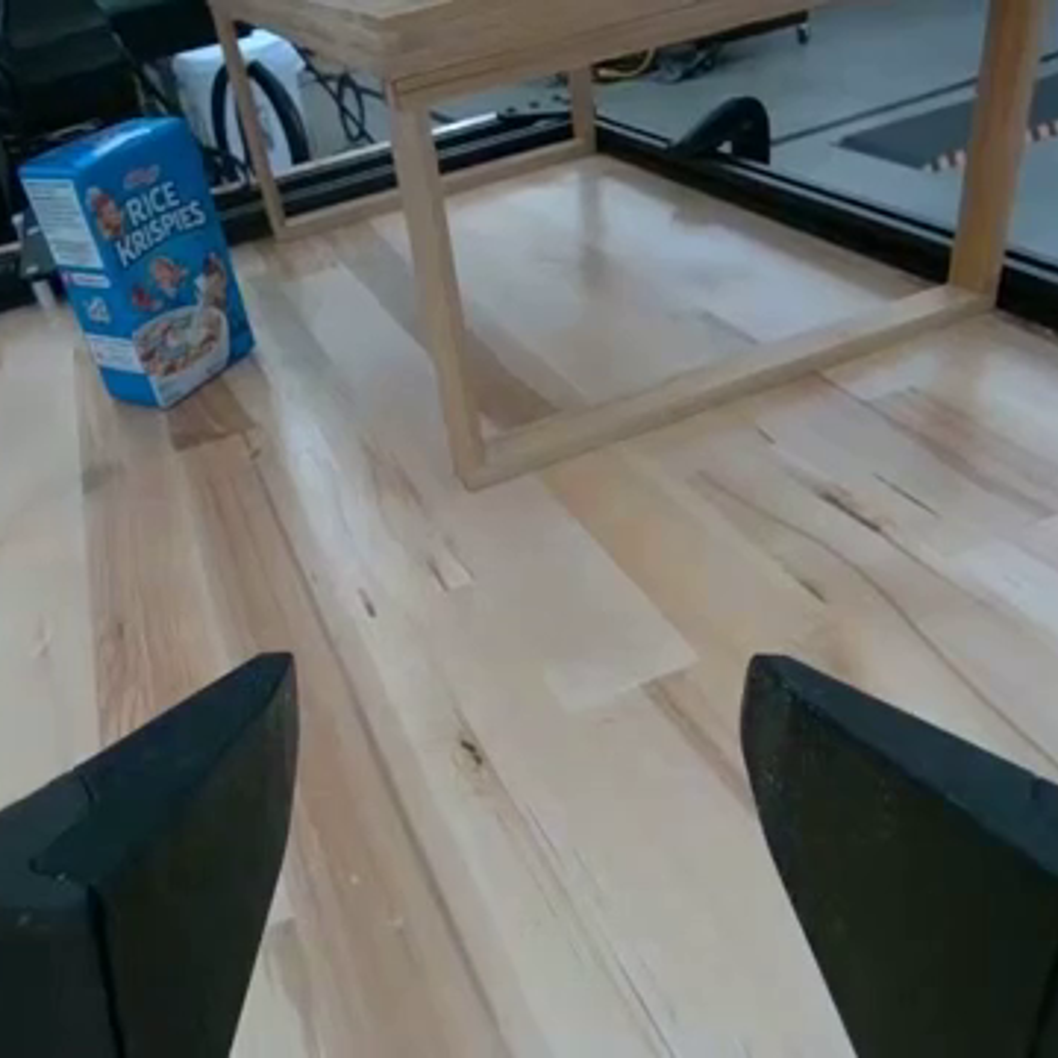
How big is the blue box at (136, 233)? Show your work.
Actual span ~ 12.7 cm
Edges: (96, 132), (196, 383)
Span in pixels = sqrt((196 - 96)**2 + (383 - 132)**2) = 270 px
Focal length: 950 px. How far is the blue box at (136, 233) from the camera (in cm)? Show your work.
Distance = focal length * actual span / span in pixels = 950 * 12.7 / 270 = 44.7 cm
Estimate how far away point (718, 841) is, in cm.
23.1
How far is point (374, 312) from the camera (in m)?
0.546
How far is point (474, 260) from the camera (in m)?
0.589
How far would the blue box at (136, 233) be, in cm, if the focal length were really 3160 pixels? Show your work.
Distance = focal length * actual span / span in pixels = 3160 * 12.7 / 270 = 148.6 cm
